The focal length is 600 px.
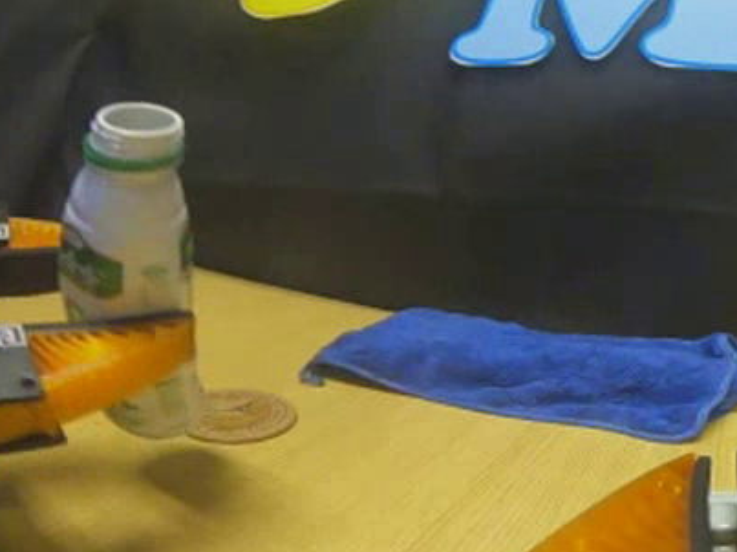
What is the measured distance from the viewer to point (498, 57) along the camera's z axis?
1.843 ft

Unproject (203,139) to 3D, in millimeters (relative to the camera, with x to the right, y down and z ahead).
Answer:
(-265, -209, 838)

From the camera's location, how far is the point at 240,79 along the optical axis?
782 mm

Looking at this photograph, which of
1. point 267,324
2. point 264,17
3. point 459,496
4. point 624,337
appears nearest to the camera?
point 459,496

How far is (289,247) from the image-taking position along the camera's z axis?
0.775 metres

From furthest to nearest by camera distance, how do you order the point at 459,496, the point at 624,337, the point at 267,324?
the point at 267,324
the point at 624,337
the point at 459,496

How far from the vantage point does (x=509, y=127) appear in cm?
56.2

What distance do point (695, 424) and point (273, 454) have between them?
11.35 inches

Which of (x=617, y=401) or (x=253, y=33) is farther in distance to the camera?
(x=253, y=33)

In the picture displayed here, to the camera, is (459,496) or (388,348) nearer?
(459,496)

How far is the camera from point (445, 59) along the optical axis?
60.0 centimetres

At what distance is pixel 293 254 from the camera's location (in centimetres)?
77.4

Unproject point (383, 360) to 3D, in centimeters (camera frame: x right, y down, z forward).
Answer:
(0.9, 7.5, 47.1)

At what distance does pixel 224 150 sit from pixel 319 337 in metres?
0.369

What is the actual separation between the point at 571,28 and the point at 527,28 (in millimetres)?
48

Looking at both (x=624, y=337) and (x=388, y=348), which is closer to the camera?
(x=388, y=348)

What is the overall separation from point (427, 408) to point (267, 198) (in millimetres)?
442

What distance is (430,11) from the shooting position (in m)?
0.613

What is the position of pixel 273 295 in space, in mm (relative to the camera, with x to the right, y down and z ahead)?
(-133, 29, 794)

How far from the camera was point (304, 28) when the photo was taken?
71.4 centimetres

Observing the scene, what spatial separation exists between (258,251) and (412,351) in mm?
409

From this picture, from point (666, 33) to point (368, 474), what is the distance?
50.3 cm

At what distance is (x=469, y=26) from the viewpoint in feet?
1.916
